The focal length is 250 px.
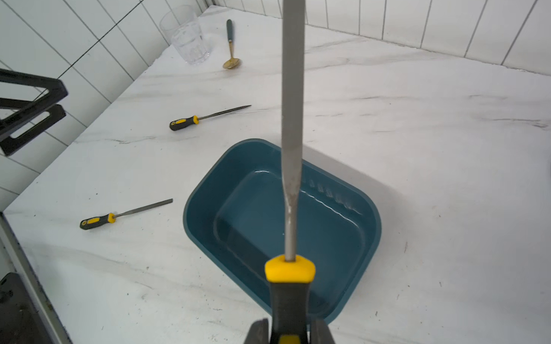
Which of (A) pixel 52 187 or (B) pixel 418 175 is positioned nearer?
(B) pixel 418 175

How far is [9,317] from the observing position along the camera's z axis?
0.391 meters

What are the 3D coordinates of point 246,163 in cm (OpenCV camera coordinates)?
(-4.5, -1.2, 41.0)

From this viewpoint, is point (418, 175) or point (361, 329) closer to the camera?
point (361, 329)

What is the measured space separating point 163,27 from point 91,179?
1.246 feet

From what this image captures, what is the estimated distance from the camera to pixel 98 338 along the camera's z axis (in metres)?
0.369

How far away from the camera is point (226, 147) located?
19.18 inches

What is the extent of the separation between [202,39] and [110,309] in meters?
0.561

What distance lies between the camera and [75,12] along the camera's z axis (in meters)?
0.573

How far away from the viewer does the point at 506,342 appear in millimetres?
234

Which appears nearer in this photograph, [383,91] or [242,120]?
[383,91]

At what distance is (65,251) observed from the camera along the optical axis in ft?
1.542

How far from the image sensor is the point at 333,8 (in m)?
0.543

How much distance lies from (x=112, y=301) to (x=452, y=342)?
464mm

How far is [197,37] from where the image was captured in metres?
0.638

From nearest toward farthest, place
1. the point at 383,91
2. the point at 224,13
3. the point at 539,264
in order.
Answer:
1. the point at 539,264
2. the point at 383,91
3. the point at 224,13

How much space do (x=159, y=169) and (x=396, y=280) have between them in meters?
0.450

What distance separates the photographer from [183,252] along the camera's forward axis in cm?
40.1

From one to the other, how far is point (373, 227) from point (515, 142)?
0.804ft

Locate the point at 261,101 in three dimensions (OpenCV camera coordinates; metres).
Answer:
(-0.025, -0.130, 0.522)

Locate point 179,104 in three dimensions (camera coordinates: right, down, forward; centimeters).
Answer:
(-21.4, -14.0, 59.7)

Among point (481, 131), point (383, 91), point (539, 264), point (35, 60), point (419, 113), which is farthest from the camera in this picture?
point (35, 60)

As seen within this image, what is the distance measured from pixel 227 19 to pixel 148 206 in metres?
0.525
